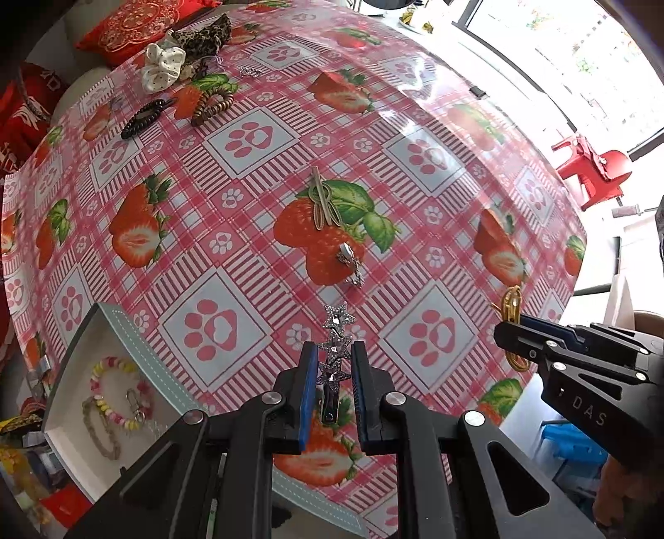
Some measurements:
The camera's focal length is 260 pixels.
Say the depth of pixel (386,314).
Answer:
About 7.6 inches
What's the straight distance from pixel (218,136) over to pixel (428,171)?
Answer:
About 8.3 inches
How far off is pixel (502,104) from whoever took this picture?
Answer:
About 11.2 inches
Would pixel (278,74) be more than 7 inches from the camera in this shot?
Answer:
Yep
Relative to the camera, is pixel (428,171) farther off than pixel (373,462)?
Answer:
Yep
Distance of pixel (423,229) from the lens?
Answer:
About 8.3 inches
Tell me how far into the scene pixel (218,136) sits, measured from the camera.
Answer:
About 7.9 inches
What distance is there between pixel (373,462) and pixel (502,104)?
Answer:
About 20.9 inches
